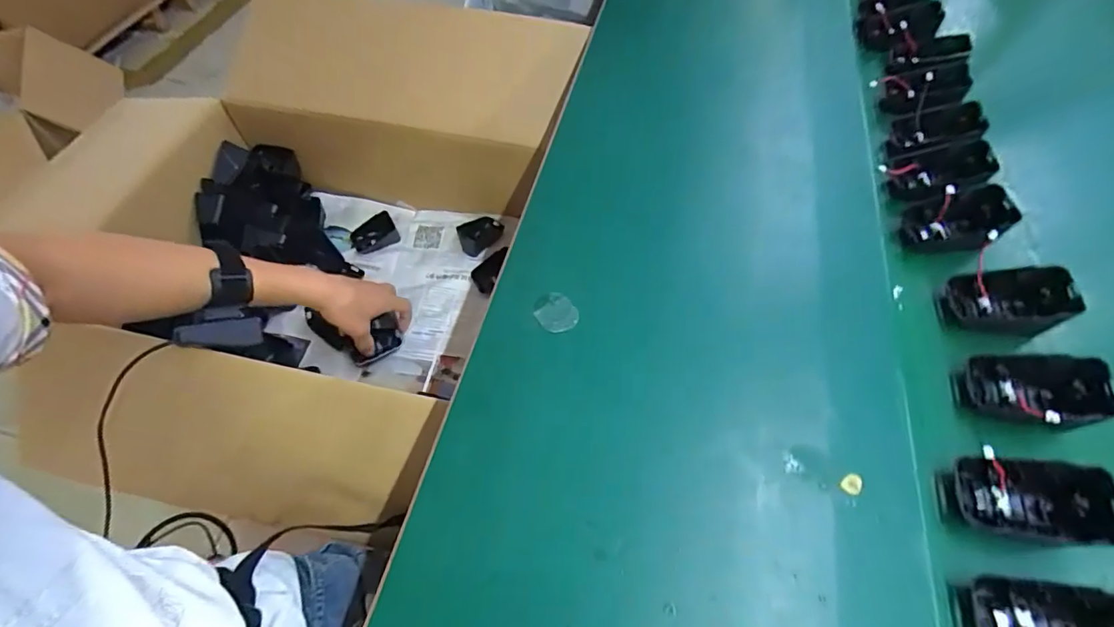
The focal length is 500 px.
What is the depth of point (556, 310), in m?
0.371
